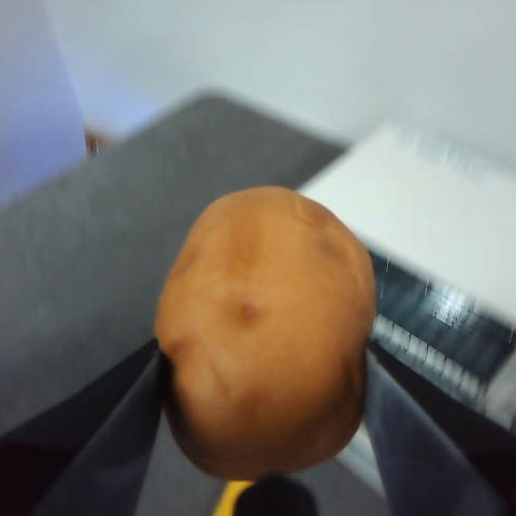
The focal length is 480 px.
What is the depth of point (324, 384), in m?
0.108
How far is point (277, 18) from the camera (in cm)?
89.1
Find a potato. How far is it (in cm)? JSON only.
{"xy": [266, 309], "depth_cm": 10.8}
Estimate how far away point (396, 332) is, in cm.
60.7
